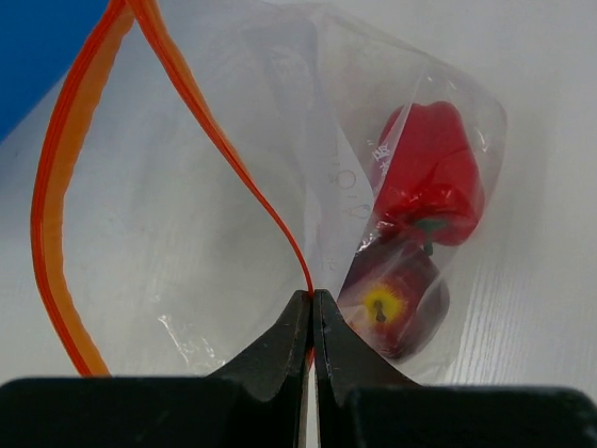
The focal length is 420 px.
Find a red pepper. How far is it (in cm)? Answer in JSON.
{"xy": [431, 197], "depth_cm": 27.4}
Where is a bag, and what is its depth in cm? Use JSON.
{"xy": [231, 133], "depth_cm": 33.6}
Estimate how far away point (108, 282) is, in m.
0.344
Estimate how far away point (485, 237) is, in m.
0.308
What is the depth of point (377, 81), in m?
0.325
